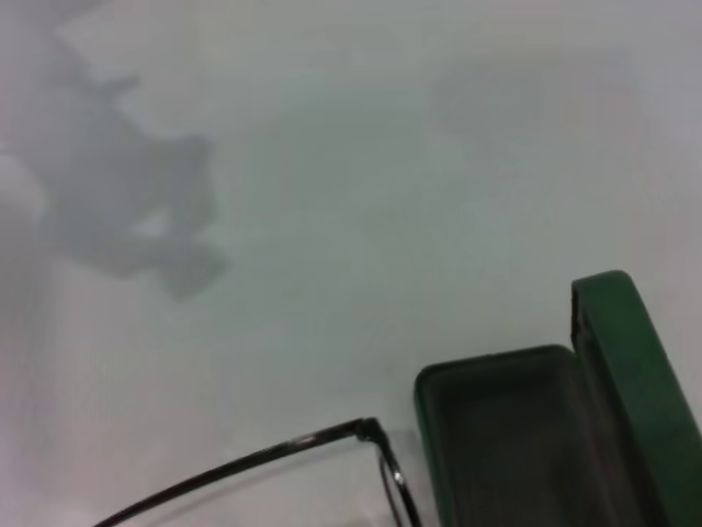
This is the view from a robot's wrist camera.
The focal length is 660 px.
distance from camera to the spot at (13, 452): 23.4 cm.
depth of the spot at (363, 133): 29.3 cm.
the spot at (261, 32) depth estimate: 31.7 cm.
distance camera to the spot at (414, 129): 29.5 cm.
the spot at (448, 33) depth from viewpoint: 31.8 cm.
